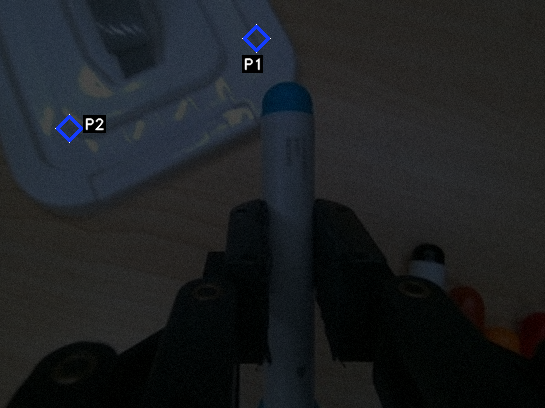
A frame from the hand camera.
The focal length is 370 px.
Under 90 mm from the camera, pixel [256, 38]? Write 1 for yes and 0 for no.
0
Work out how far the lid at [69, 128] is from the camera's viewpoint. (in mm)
approx. 200 mm
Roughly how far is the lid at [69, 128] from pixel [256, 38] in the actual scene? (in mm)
approx. 115 mm
